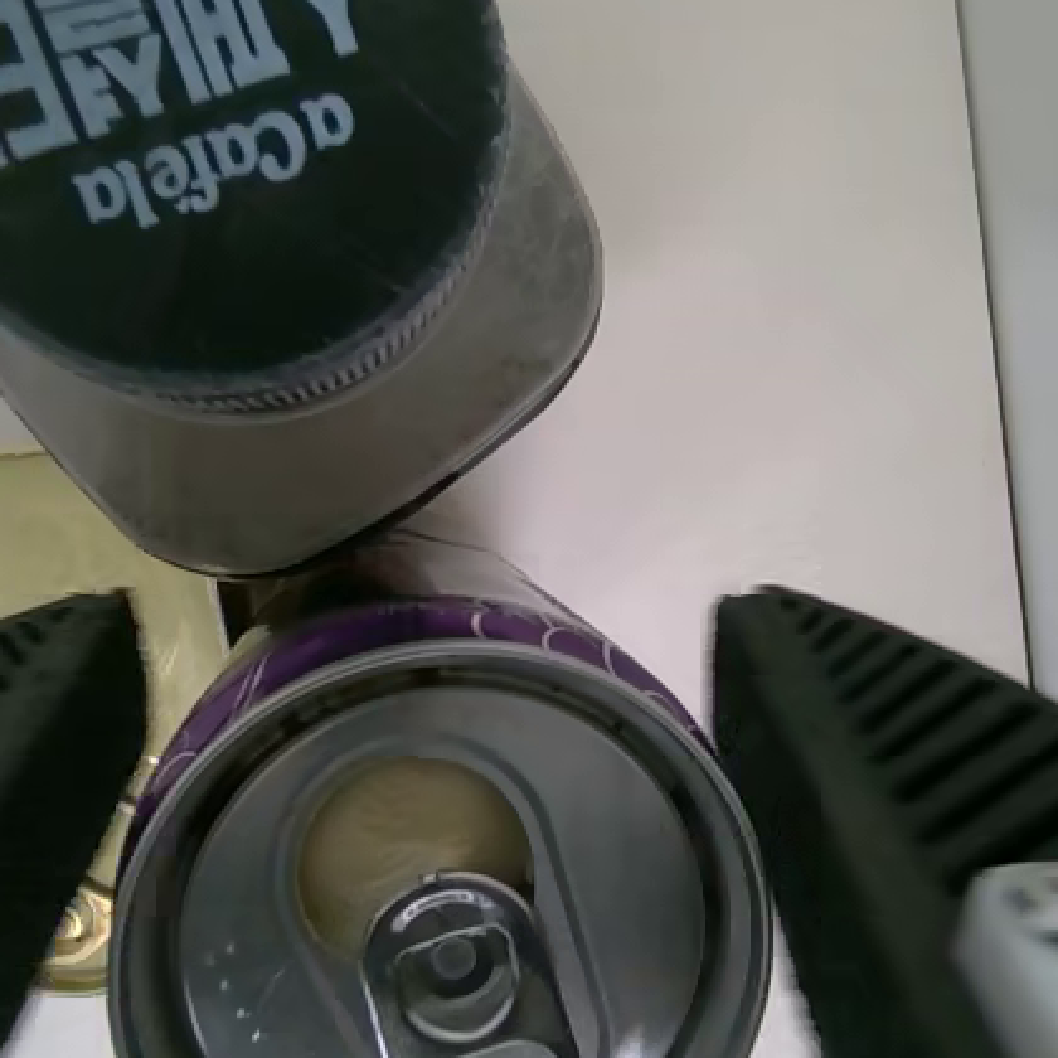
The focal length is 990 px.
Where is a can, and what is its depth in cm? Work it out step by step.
Location: (444, 895)
Edge pixels: (129, 846), (754, 846)
Size in pixels = 754 - 129 = 625 px
Actual size ~ 5.2 cm
Distance = focal length * actual size / size in pixels = 990 * 5.2 / 625 = 8.2 cm
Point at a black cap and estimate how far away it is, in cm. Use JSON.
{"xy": [205, 170], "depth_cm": 6.0}
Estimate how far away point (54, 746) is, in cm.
8.9
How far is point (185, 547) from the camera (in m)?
0.104
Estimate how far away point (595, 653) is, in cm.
8.4
